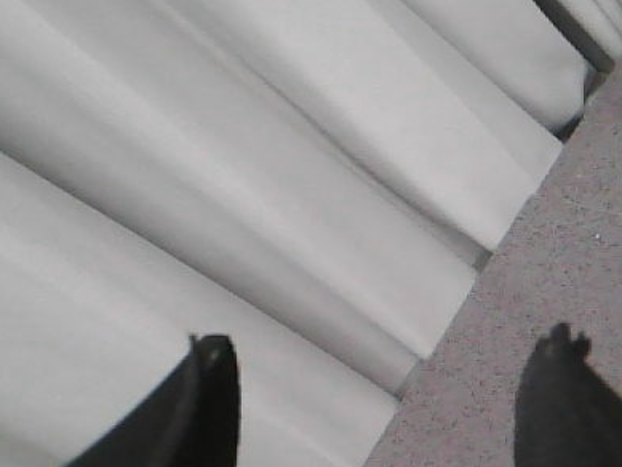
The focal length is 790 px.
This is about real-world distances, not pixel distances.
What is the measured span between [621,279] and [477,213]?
0.146m

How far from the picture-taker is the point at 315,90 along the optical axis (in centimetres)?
60.7

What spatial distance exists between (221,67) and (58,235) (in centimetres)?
16.3

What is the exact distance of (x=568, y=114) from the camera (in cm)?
78.0

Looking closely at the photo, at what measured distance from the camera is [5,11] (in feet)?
1.600

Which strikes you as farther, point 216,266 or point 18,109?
point 216,266

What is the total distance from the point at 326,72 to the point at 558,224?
24.9cm

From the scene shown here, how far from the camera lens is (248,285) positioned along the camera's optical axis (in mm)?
623

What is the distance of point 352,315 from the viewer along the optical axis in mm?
659

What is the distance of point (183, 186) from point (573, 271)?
0.321m

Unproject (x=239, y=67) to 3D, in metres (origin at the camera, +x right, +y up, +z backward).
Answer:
(-0.054, 0.123, -0.587)

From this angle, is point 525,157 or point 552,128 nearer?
point 525,157

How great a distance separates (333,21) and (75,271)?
0.826 ft

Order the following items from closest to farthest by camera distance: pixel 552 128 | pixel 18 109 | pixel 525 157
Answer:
pixel 18 109
pixel 525 157
pixel 552 128

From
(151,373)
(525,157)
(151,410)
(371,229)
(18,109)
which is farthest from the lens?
(525,157)

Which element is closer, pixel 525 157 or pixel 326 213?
pixel 326 213

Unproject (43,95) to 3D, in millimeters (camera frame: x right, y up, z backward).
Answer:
(-169, 89, -517)

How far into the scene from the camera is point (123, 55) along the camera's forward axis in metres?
0.514

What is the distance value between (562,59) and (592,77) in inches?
1.93

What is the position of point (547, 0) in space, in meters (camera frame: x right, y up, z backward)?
(0.232, 0.228, -0.745)

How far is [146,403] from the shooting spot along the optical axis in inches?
3.70

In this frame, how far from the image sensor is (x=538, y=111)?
76.5cm

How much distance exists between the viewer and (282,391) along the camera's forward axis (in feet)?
2.003
